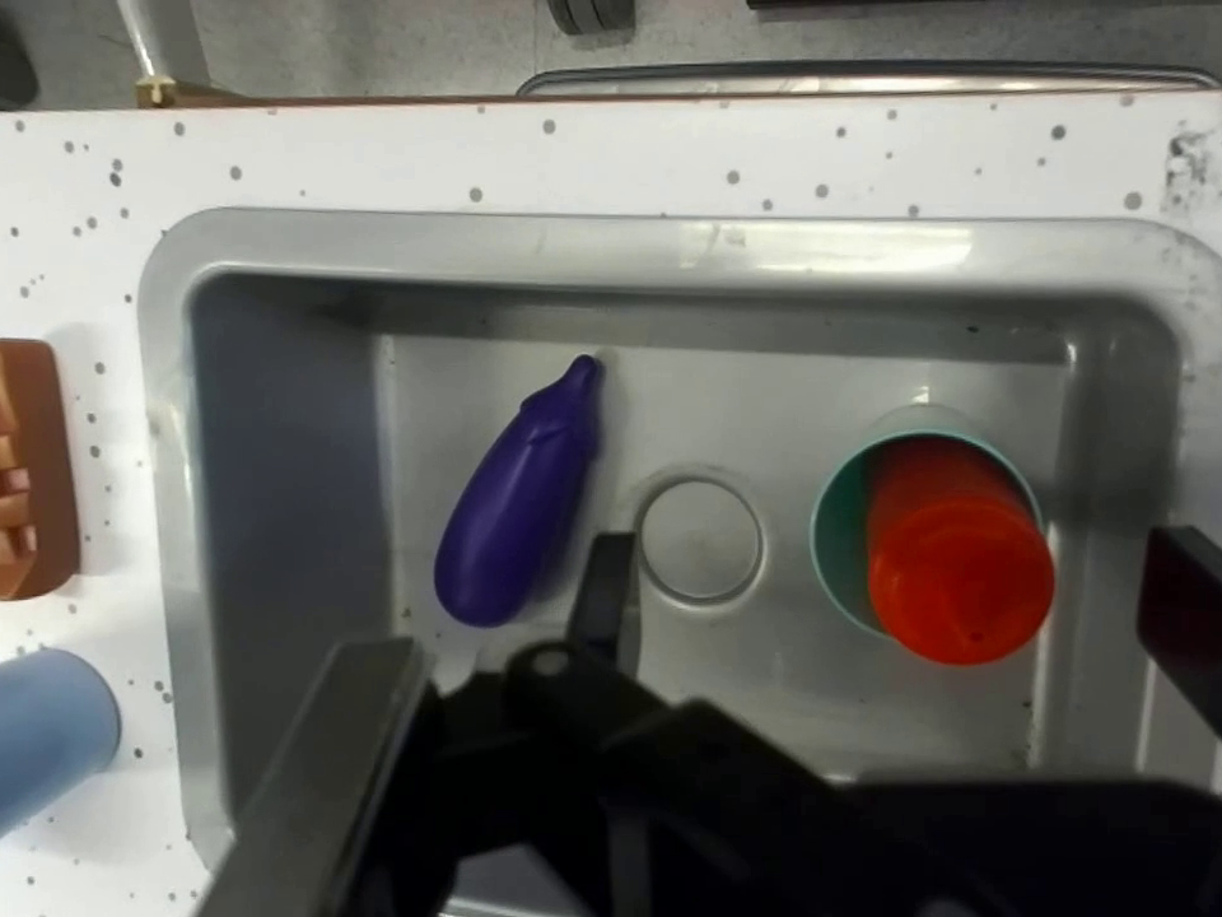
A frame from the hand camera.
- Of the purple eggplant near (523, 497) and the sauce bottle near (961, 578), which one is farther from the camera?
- the purple eggplant
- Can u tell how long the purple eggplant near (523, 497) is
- 9 cm
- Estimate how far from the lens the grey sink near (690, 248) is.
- 19 cm
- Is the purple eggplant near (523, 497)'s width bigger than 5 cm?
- no
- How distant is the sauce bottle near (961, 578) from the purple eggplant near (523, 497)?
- 16 cm
